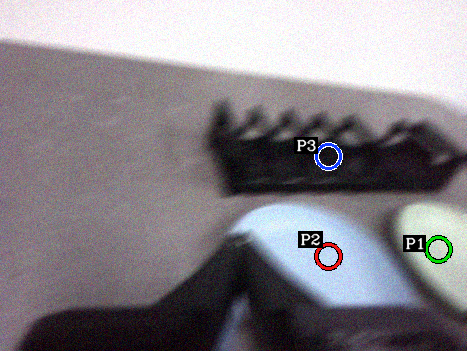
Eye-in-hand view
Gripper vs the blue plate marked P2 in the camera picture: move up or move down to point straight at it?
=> down
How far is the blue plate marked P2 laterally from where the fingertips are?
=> right: 10.4 centimetres
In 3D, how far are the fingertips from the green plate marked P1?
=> 42.5 centimetres
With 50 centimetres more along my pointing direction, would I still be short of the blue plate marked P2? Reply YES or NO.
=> NO
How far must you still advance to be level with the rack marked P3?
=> 37.0 centimetres
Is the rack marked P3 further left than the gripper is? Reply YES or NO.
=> NO
